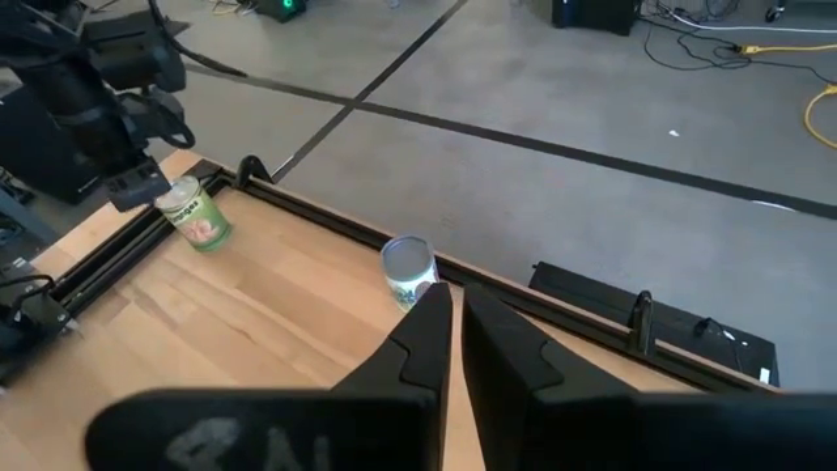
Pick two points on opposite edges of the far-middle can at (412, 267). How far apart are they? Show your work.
True size ≈ 6.2 cm
Edges: (386, 280), (435, 258)
Apparent size = √((435 - 386)² + (280 - 258)²) = 54 px
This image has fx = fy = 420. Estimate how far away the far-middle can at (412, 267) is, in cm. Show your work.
Distance from the camera = focal length · true size / apparent size = 420 · 6.2 / 54 = 48.2 cm
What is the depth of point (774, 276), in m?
1.392
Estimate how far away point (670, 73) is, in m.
2.174
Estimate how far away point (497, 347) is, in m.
0.074
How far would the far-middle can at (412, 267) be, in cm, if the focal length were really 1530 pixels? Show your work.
Distance from the camera = focal length · true size / apparent size = 1530 · 6.2 / 54 = 175.7 cm
